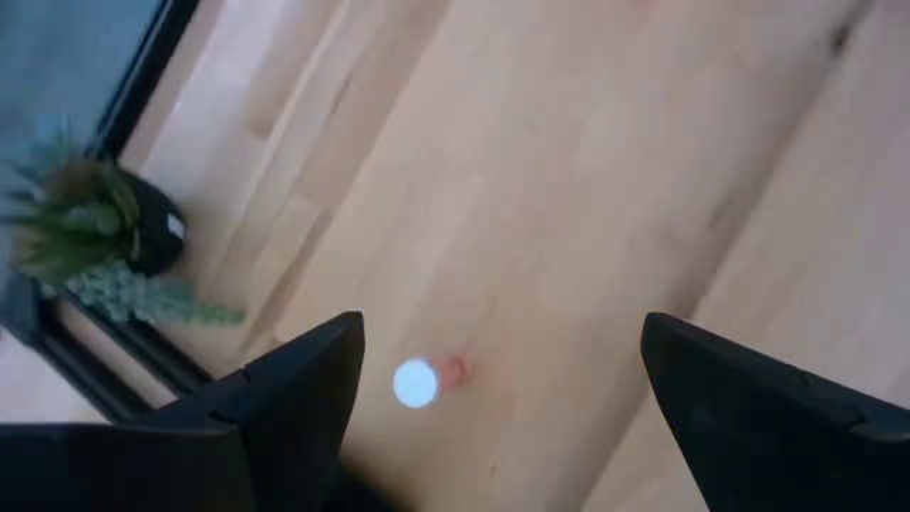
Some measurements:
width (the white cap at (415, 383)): 27 mm.
